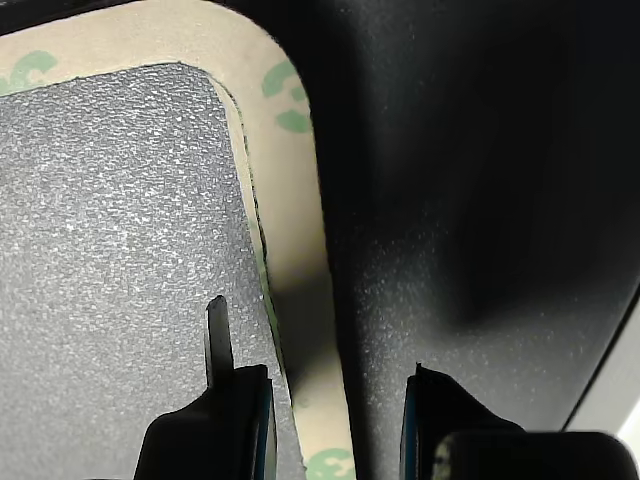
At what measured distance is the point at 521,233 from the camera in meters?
0.125

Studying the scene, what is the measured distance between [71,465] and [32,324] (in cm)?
4.6

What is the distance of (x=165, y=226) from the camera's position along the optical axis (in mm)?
124

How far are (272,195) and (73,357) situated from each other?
0.065m

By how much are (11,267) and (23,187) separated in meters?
0.019

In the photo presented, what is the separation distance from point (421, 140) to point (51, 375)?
0.096 metres

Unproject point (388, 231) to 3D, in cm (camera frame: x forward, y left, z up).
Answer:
(12.5, -1.0, 0.4)

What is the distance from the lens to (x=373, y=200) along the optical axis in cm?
12.1

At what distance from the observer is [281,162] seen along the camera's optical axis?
0.106 meters

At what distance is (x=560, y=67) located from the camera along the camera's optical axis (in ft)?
0.355

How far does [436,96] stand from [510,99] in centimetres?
1.3

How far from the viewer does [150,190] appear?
120 millimetres

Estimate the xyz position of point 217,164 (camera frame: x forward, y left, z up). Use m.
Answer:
(0.118, 0.020, 0.016)

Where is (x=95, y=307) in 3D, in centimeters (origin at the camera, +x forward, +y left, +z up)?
(13.3, 4.8, -1.1)

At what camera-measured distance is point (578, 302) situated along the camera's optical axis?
0.134 metres

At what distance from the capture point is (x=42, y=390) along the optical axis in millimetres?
145

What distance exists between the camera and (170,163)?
0.117 metres

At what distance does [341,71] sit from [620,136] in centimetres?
5.3
